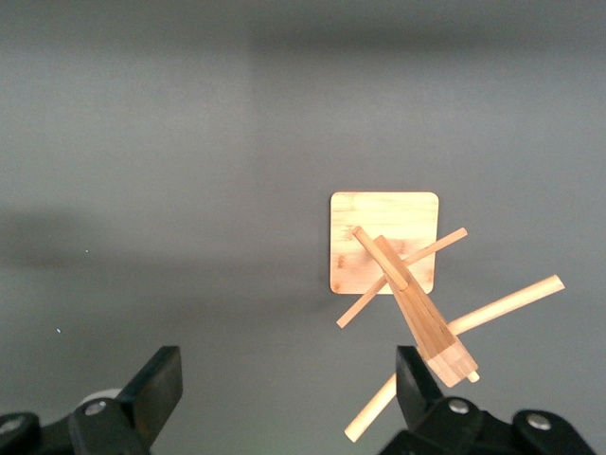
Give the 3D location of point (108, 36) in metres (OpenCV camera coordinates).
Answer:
(-0.292, -0.284, 0.536)

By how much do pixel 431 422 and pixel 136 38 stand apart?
24.29 inches

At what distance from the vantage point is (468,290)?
1.921 feet

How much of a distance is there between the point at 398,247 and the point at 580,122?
32.0cm

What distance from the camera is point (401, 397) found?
5.45 inches

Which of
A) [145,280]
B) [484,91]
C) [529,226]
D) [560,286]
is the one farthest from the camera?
[145,280]

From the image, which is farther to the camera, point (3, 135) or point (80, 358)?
point (80, 358)

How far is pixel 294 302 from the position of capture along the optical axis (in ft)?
1.975

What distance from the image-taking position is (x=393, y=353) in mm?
612

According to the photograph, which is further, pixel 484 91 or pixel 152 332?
pixel 152 332

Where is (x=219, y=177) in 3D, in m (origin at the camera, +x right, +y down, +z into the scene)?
(-0.134, -0.079, 0.568)

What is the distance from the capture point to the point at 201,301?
60.9 centimetres

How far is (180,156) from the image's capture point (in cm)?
56.4

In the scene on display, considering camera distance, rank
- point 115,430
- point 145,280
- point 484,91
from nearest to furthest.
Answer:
point 115,430, point 484,91, point 145,280

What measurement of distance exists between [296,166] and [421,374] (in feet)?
1.512

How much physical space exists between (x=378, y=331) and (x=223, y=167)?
36.3 centimetres

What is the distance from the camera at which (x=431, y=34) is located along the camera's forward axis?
1.693 feet

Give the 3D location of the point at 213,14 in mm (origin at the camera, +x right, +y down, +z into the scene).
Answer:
(-133, -309, 524)

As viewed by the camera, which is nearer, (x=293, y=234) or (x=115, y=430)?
(x=115, y=430)

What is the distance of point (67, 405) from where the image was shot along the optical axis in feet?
2.151

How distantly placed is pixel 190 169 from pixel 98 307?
290 mm

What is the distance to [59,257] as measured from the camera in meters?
0.604

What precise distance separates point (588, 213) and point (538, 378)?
0.283 metres
